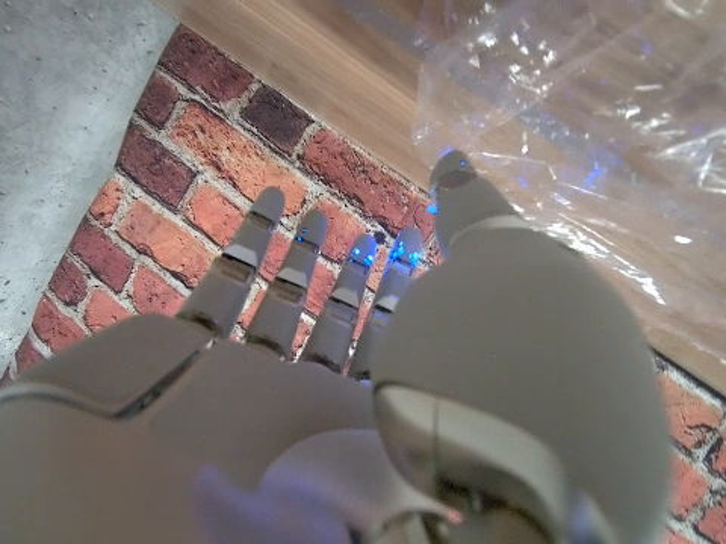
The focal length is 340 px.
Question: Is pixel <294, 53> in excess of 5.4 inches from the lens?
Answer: Yes

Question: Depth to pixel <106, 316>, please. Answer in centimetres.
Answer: Pixel <106, 316> sits about 45 centimetres away.

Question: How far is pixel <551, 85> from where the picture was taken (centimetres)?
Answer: The camera is 14 centimetres from pixel <551, 85>.

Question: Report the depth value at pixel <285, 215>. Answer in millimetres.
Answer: The camera is 427 millimetres from pixel <285, 215>.

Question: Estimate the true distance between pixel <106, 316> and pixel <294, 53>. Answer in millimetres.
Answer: I'd say 414 millimetres.

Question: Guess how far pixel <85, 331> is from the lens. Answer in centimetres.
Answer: 46 centimetres or so.

